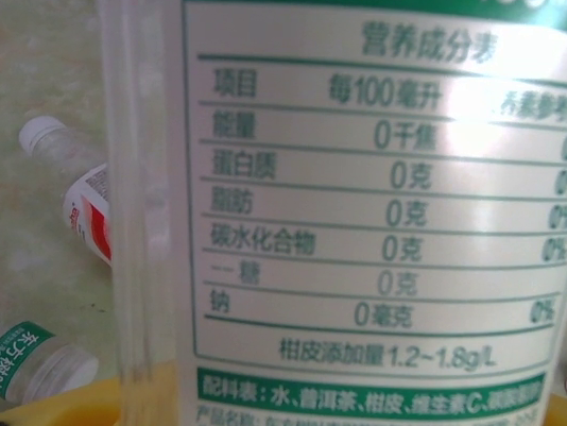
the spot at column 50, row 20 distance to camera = 0.41m
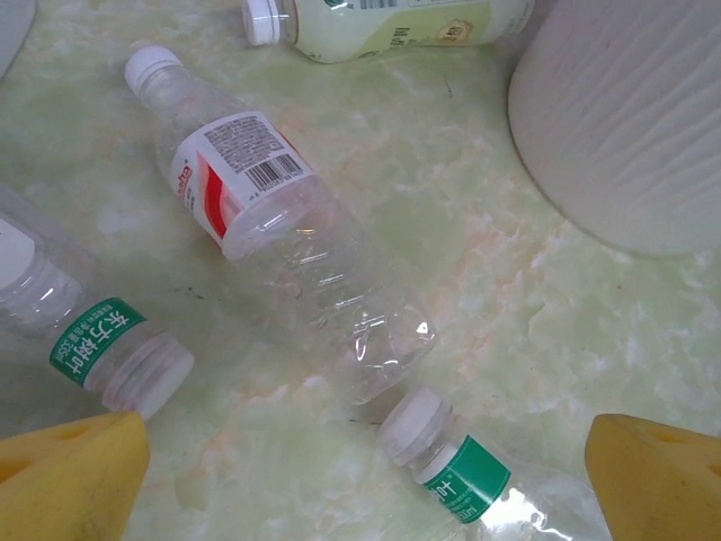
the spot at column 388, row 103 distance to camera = 0.33m
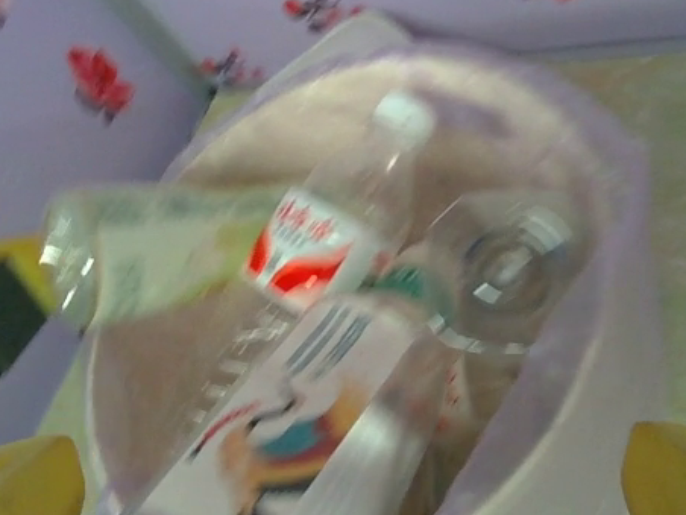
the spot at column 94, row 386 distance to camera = 0.30m
